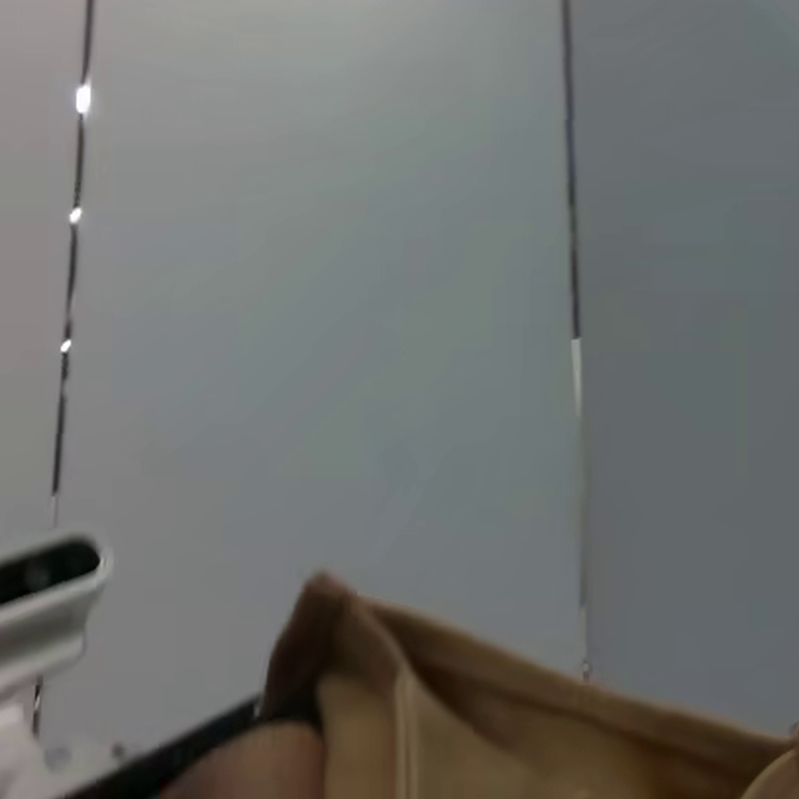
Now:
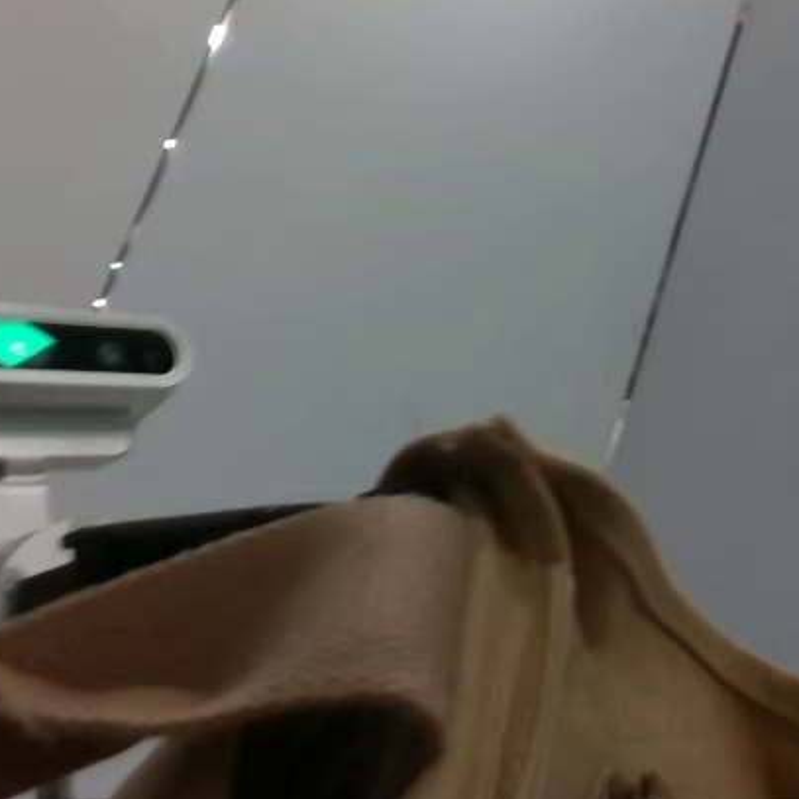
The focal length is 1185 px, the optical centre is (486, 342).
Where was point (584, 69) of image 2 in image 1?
[435, 81]
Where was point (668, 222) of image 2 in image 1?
[561, 194]
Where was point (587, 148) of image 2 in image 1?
[463, 152]
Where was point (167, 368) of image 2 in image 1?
[95, 565]
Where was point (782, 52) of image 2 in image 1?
[610, 3]
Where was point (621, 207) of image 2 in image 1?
[512, 195]
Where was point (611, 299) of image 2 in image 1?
[532, 283]
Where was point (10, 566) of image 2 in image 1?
[4, 797]
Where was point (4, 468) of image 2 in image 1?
out of view
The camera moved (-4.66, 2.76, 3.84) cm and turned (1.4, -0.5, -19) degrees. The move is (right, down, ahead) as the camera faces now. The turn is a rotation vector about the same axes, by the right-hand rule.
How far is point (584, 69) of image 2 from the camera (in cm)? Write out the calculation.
In image 1: (435, 81)
Lens distortion: small
Without the rotation = (435, 81) rotated by (-1.4, 0.5, 19) degrees = (528, 110)
Disparity in x = 528 - 584 = -56 px
Pixels from centre = 528 - 486 = 42 px
Depth = (focal length · move right - pixels from centre · move ahead) / disparity = (1185 · (-4.66) - 42 · 3.84) / (-56) = (-5522.1 - 161.28) / (-56) = -5683.38 / (-56) = 101.5 cm
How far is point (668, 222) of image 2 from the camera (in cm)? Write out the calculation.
In image 1: (561, 194)
Lens distortion: small
Without the rotation = (561, 194) rotated by (-1.4, 0.5, 19) degrees = (610, 257)
Disparity in x = 610 - 668 = -58 px
Pixels from centre = 610 - 486 = 124 px
Depth = (focal length · move right - pixels from centre · move ahead) / disparity = (1185 · (-4.66) - 124 · 3.84) / (-58) = (-5522.1 - 476.16) / (-58) = -5998.26 / (-58) = 103.4 cm
